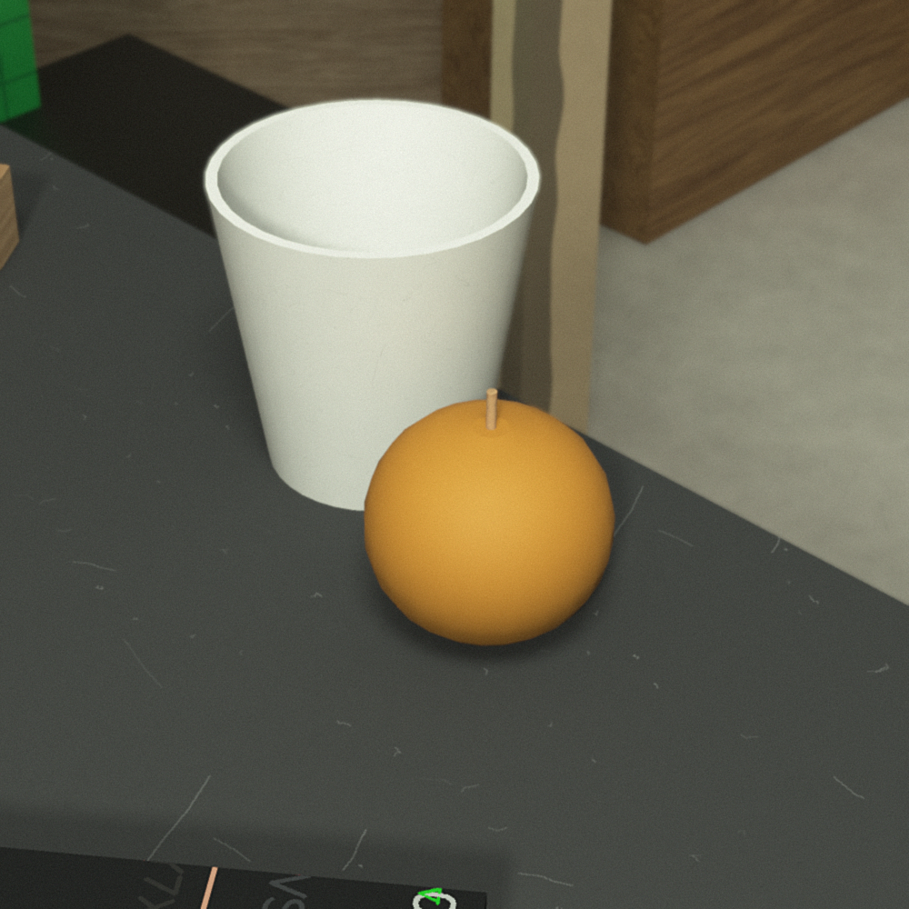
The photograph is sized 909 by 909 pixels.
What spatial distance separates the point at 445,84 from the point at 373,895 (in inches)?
87.85

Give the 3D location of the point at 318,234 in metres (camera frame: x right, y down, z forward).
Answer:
(-0.038, -0.061, 0.581)

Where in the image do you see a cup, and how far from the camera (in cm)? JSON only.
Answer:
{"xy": [368, 313], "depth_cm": 51.4}

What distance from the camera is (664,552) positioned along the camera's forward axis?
0.55 meters

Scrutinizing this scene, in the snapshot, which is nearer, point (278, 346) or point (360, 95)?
point (278, 346)

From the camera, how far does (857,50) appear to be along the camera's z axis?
262.5 cm

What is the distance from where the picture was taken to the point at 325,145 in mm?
571

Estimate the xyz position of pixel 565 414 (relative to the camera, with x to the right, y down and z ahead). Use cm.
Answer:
(10.7, -3.9, 202.5)

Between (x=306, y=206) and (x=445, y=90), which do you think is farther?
(x=445, y=90)

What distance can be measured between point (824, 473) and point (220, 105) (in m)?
0.71

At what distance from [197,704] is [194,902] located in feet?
0.31

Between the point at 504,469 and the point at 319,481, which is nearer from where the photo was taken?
the point at 504,469

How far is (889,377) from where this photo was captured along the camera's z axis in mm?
2235

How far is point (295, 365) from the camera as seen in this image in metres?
0.53

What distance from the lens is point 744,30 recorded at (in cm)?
241.6

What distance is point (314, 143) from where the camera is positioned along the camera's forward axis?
57.0 cm

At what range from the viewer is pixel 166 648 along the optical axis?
1.693 feet

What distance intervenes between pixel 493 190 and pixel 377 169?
3.6 centimetres
